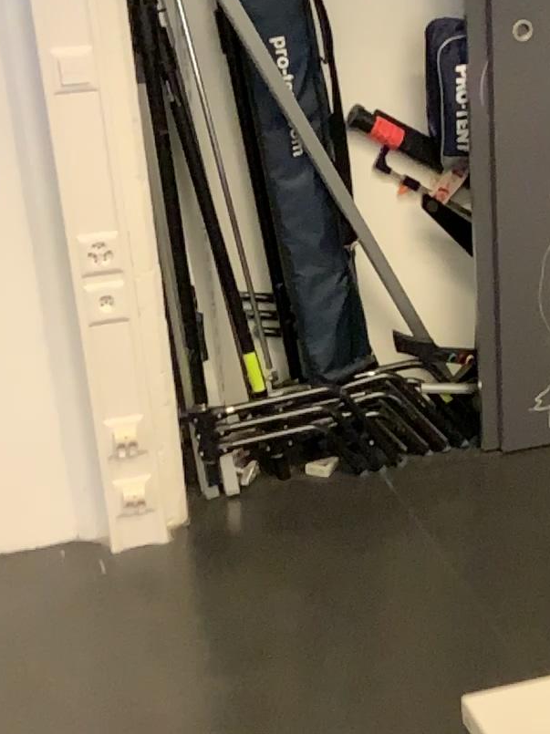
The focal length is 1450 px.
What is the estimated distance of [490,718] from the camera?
1378mm

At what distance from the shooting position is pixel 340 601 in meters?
3.05

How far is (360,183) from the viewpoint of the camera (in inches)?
144

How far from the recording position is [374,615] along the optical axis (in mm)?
2990

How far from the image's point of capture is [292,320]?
141 inches

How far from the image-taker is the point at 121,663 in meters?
2.91

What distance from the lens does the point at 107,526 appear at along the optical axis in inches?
134

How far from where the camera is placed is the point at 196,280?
3398mm

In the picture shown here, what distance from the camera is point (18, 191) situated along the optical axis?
3.14m
